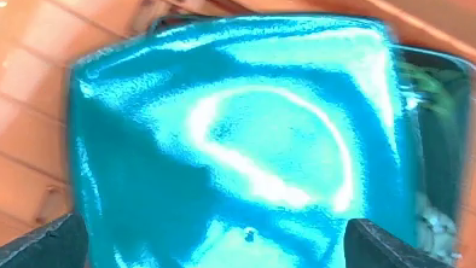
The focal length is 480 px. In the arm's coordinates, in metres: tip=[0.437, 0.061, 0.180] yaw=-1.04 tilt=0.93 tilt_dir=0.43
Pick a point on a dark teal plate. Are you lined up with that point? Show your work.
Dark teal plate: pixel (239, 181)
Spot straight below the gripper: (198, 215)
Offset right in the picture ≈ 0.020 m
Offset up in the picture ≈ 0.016 m
Picture right, in the arm's axes = (cos(yaw), sin(yaw)) = (cos(-1.04), sin(-1.04)) = (0.506, -0.862)
Picture up, in the arm's axes = (-sin(yaw), cos(yaw)) = (0.862, 0.506)
Move = offset right · picture right + offset up · picture up = 0.020 · (0.506, -0.862) + 0.016 · (0.862, 0.506) = (0.024, -0.009) m
New position = tip + move = (0.437, 0.061) + (0.024, -0.009) = (0.461, 0.052) m
Distance to move = √(0.024² + (-0.009)²) = 0.026 m
Lined up (within 0.02 m)? 0.026 ≥ 0.02, so no
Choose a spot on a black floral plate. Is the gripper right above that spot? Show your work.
Black floral plate: pixel (447, 140)
Spot straight below the gripper: (198, 215)
Offset right in the picture ≈ 0.148 m
Offset up in the picture ≈ 0.042 m
Picture right, in the arm's axes = (cos(yaw), sin(yaw)) = (cos(-1.04), sin(-1.04)) = (0.506, -0.862)
Picture up, in the arm's axes = (-sin(yaw), cos(yaw)) = (0.862, 0.506)
Move = offset right · picture right + offset up · picture up = 0.148 · (0.506, -0.862) + 0.042 · (0.862, 0.506) = (0.111, -0.106) m
New position = tip + move = (0.437, 0.061) + (0.111, -0.106) = (0.548, -0.045) m
Distance to move = √(0.111² + (-0.106)²) = 0.153 m
Lined up (within 0.02 m)? 0.153 ≥ 0.02, so no
